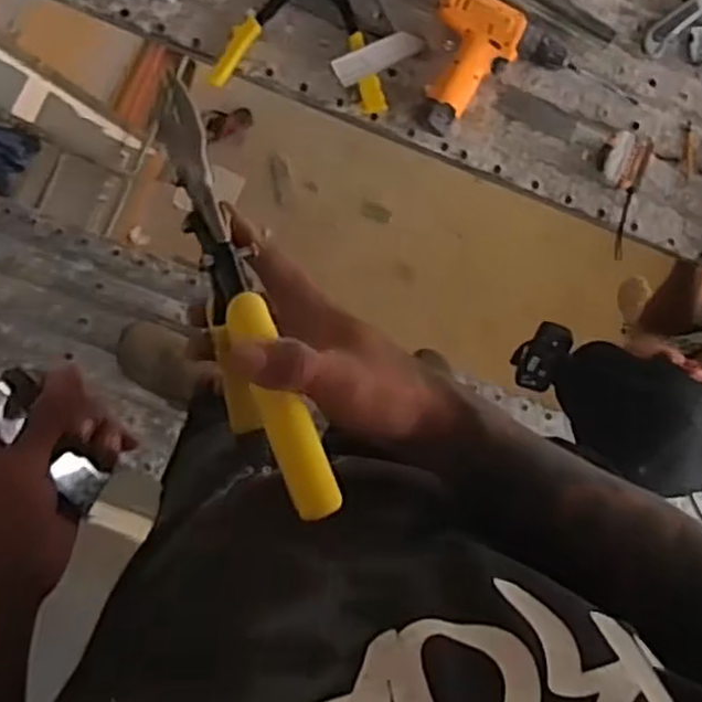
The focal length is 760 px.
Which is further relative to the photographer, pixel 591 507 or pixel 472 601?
pixel 591 507

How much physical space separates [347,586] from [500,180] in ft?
2.58

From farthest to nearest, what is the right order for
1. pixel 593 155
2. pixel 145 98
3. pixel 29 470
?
pixel 145 98, pixel 593 155, pixel 29 470

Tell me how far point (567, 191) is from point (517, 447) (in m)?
0.68

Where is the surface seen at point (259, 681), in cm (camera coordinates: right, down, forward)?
(-3.2, 12.5, 32.1)

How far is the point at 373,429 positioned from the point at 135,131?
2304mm

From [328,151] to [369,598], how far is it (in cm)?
253.2

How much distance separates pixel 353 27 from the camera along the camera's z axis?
997 millimetres

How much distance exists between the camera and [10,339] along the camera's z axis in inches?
56.32

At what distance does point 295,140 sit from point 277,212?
272 millimetres

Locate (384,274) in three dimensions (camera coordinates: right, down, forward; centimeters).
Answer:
(13.2, -29.2, 281.2)

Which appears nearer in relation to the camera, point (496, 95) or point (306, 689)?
point (306, 689)

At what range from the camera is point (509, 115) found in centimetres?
101.0

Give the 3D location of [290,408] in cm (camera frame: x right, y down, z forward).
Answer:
(-2.7, 2.6, 38.4)

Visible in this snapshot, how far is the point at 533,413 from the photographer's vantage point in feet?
4.75

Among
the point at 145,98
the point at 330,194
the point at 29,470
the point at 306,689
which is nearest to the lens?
the point at 306,689

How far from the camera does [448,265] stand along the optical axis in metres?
2.73

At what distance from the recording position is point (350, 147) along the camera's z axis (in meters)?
2.73

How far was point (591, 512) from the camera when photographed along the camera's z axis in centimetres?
41.3

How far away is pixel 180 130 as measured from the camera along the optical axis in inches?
103.53

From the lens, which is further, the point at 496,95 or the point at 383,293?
the point at 383,293

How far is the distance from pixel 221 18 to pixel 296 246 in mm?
1812

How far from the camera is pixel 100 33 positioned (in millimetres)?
2038
